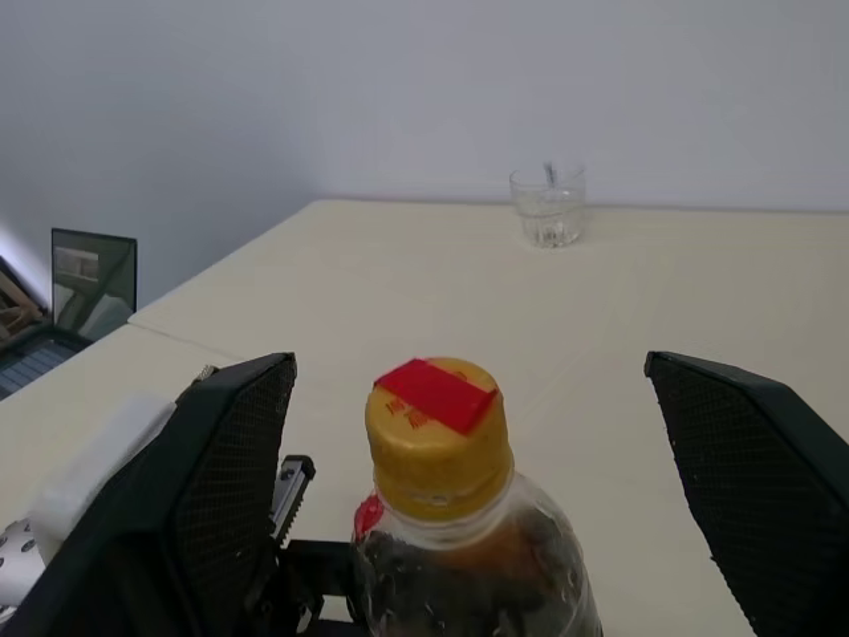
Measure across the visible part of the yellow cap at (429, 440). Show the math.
Real size ≈ 2.5 cm
Opposite edges: (372, 450), (505, 428)
Apparent size = √((505 − 372)² + (450 − 428)²) = 135 px
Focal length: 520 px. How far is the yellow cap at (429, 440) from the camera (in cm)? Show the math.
Distance = focal length × real size / apparent size = 520 × 2.5 / 135 = 9.6 cm
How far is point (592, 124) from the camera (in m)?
0.60
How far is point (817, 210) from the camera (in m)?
0.53
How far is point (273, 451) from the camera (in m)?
0.09
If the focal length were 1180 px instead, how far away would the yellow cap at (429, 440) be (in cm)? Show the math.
Distance = focal length × real size / apparent size = 1180 × 2.5 / 135 = 21.9 cm
